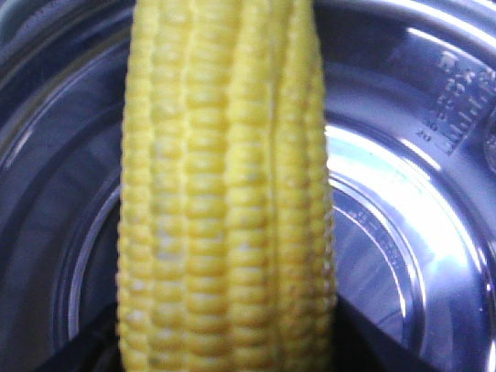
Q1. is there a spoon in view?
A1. No, there's no spoon in view.

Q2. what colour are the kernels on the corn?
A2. The kernels are yellow.

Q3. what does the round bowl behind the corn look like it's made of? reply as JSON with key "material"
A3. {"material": "metal"}

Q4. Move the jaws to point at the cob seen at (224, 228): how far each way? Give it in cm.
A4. 0 left, then 4 up

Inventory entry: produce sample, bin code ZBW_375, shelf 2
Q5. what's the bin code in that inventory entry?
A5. ZBW_375

